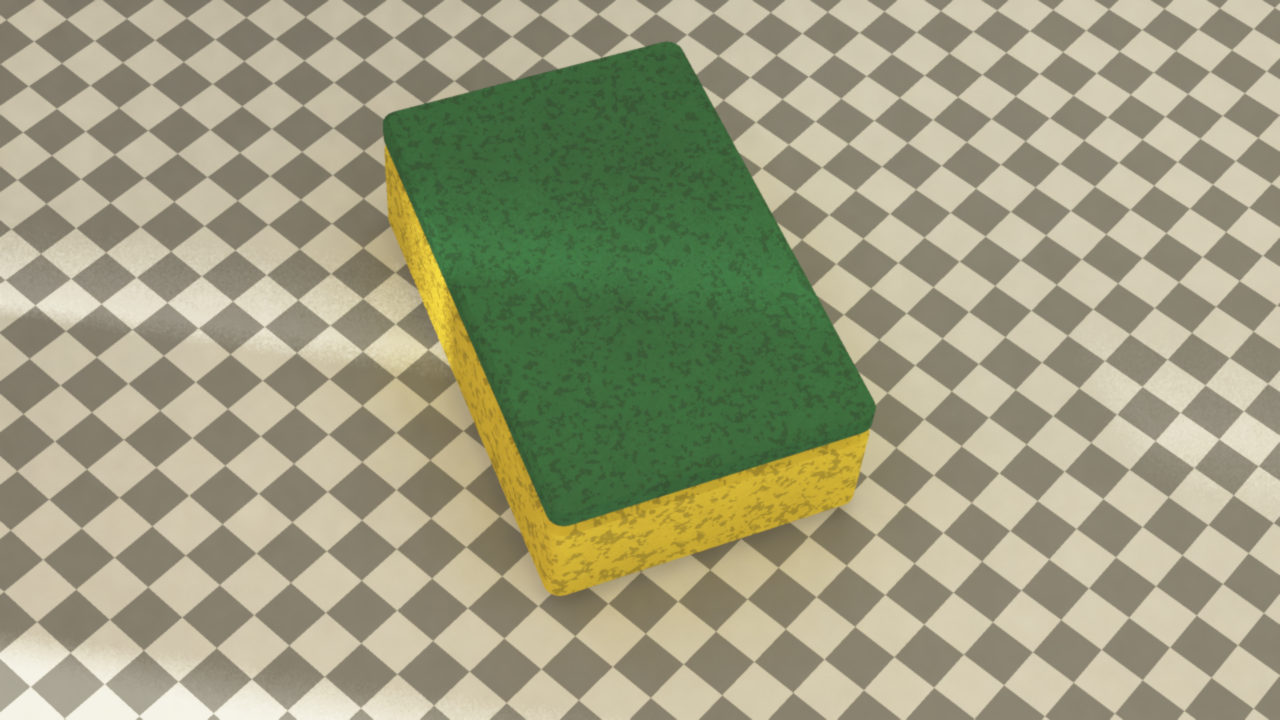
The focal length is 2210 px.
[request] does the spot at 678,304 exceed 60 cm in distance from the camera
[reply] no
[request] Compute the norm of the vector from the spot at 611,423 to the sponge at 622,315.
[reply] 2.1 cm
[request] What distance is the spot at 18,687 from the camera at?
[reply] 34.9 cm
